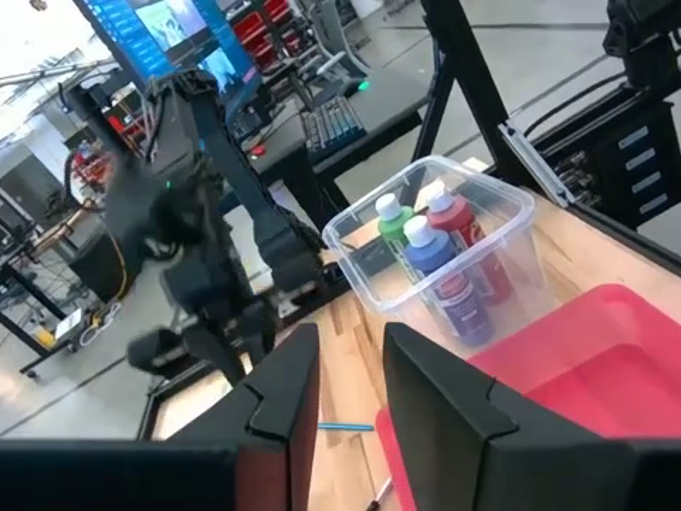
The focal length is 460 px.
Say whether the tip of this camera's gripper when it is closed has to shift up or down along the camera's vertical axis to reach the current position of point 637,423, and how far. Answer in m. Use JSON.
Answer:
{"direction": "down", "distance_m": 0.115}

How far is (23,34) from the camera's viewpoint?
4352mm

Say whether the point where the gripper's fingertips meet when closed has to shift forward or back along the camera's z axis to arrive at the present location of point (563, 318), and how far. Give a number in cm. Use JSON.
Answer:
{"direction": "forward", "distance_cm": 31.5}

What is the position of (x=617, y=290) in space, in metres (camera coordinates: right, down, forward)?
(0.243, 0.031, 0.417)

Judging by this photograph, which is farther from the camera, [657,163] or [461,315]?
[657,163]

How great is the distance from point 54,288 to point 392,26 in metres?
4.643

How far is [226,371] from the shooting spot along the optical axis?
39.4 cm

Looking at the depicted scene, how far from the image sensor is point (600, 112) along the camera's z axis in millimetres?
746

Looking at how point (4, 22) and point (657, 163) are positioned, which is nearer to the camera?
point (657, 163)

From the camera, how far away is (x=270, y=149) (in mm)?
1218

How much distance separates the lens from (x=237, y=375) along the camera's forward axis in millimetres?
396

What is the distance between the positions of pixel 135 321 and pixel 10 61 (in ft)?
9.865

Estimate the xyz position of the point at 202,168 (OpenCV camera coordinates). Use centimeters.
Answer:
(-14.0, -8.8, 45.5)

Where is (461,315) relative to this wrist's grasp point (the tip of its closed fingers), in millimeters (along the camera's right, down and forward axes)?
(116, 39, 352)

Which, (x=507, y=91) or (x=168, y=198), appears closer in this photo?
(x=168, y=198)

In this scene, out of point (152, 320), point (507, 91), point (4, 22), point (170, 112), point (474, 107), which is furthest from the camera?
point (4, 22)

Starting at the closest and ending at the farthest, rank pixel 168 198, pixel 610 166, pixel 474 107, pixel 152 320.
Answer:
pixel 168 198, pixel 474 107, pixel 610 166, pixel 152 320

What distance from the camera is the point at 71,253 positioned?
433.3 centimetres

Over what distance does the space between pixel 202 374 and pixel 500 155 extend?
0.608 metres

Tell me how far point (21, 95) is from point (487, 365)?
580.1 centimetres

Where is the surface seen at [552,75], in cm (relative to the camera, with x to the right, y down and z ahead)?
(132.6, -112.8, 296.9)

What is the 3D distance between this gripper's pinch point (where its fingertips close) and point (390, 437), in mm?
359

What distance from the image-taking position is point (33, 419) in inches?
128.46

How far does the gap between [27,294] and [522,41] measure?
484.2 cm

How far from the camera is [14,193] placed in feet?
15.670

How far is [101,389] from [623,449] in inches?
141.34

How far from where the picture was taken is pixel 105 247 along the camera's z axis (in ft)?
13.949
